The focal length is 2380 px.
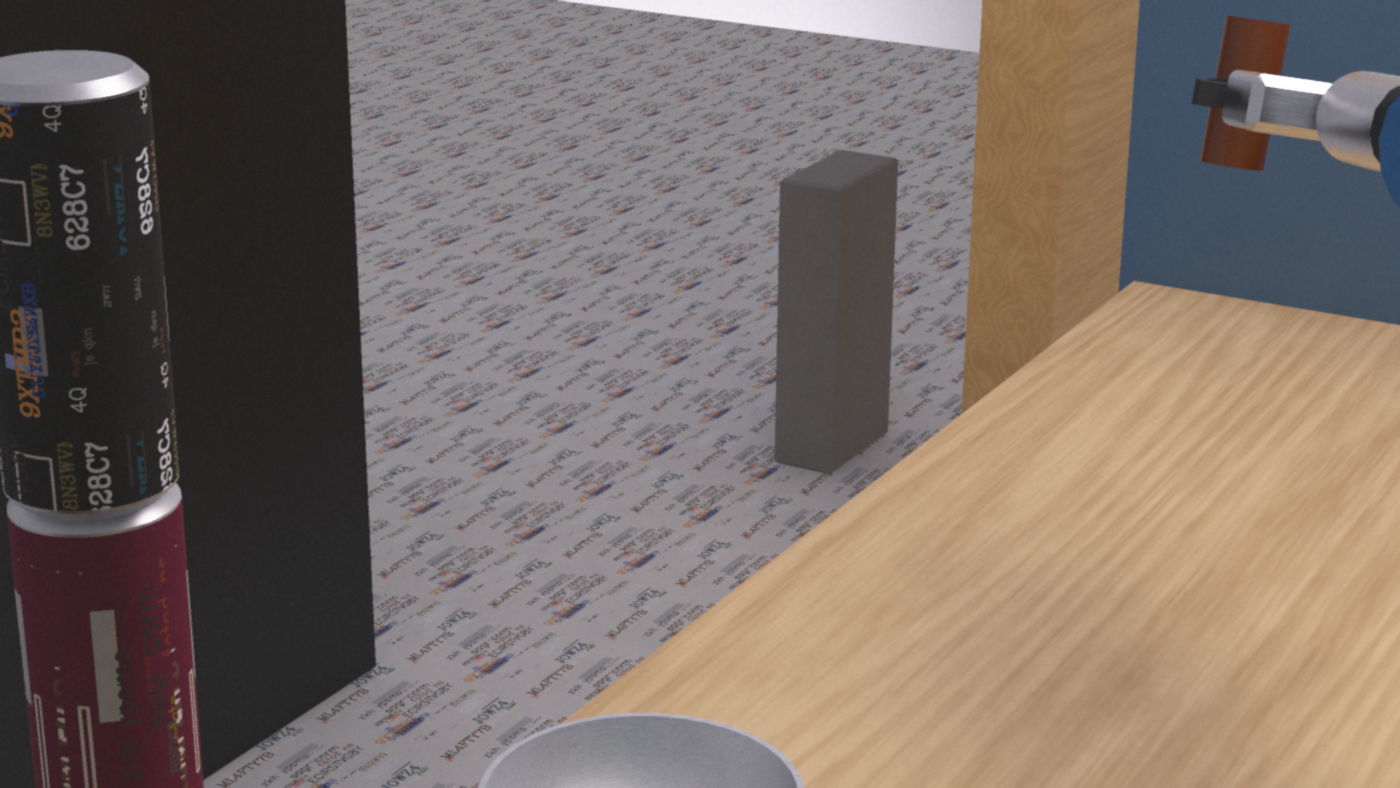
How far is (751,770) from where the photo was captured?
42.12 inches

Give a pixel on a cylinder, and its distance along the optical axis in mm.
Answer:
[1246, 54], 1217 mm

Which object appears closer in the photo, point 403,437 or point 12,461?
point 12,461

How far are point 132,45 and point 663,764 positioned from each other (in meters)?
1.316

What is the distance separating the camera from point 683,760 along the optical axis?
108.8 cm

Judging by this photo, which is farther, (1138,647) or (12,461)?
(1138,647)

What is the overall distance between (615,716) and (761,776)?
0.074 meters

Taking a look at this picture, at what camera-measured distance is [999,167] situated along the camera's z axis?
2.372m

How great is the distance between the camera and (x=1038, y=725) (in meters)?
1.181

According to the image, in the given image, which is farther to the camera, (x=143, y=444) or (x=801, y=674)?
(x=801, y=674)

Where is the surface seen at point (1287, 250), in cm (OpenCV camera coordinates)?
(43.9, -10.7, 178.0)

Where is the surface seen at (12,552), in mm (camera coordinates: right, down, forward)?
(-213, 49, 737)

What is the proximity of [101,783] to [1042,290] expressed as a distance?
1.740 meters

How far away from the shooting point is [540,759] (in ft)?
3.518

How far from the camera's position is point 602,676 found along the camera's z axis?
8.940 feet

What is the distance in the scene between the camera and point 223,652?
2.483 metres

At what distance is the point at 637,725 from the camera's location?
1.090 metres

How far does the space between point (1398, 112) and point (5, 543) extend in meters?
1.550
